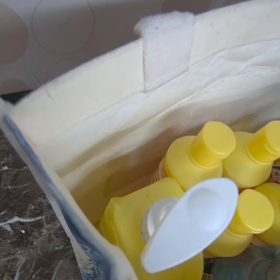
**The white pump at pixel (167, 229) — depth?**
10.1cm

**Give the true size of the white pump at pixel (167, 229) along its longest axis.**
4.7cm

